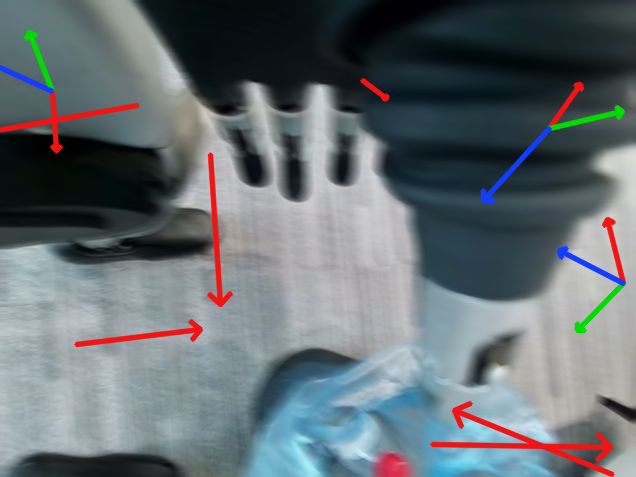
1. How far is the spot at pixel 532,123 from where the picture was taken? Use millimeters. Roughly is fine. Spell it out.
forty-one millimetres
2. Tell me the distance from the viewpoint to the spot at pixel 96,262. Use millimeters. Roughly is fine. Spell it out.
three hundred eighty-one millimetres
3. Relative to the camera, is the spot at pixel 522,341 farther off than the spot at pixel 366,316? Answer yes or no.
yes
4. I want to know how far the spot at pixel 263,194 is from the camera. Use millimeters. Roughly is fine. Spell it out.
four hundred sixty-five millimetres
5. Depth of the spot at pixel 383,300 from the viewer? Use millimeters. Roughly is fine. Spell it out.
five hundred sixteen millimetres
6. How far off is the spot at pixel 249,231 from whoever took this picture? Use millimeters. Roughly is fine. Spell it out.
four hundred fifty-two millimetres
